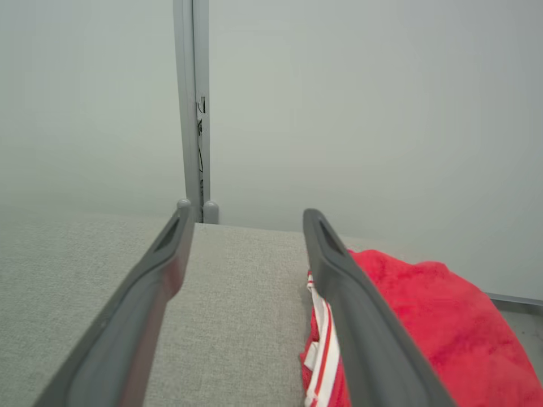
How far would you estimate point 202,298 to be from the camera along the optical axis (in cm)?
29.2

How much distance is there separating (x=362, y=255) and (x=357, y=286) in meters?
0.229

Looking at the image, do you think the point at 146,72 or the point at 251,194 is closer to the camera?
the point at 146,72

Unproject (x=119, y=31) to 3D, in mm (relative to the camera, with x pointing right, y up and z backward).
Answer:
(-307, 349, -527)

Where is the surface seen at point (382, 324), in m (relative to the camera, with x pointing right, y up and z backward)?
(0.026, -0.028, -0.066)

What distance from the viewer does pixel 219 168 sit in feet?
2.179

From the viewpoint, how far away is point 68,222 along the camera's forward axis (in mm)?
399

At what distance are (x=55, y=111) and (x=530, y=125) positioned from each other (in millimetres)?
1043

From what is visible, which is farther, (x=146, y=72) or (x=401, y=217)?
(x=401, y=217)

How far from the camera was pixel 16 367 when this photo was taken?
0.670 feet

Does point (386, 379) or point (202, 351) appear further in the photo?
point (202, 351)

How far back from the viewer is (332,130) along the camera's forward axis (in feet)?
1.983

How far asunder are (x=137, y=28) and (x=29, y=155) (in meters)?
0.452

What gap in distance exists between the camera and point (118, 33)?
0.528m

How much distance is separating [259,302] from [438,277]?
17.7 cm

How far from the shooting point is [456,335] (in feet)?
0.732

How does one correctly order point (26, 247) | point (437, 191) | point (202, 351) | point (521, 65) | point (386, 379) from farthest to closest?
point (437, 191), point (521, 65), point (26, 247), point (202, 351), point (386, 379)

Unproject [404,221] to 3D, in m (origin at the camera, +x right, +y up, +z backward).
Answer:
(0.326, -0.043, -0.703)

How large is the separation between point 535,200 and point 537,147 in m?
0.133

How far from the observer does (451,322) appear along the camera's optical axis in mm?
231

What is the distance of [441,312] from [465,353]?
33 millimetres

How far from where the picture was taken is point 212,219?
28.34 inches

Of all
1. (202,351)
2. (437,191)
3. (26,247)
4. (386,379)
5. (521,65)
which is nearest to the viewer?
(386,379)
